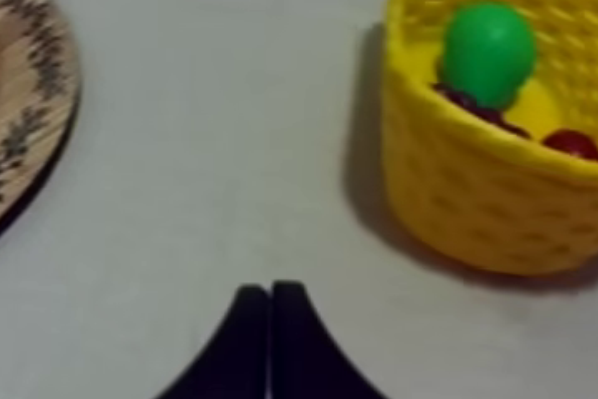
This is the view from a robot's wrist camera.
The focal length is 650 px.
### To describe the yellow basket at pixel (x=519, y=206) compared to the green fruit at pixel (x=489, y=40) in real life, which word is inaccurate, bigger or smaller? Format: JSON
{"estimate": "smaller"}

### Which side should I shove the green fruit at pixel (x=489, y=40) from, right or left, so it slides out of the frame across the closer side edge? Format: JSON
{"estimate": "left"}

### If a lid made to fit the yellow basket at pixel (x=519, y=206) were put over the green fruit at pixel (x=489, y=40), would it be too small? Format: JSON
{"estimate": "no"}

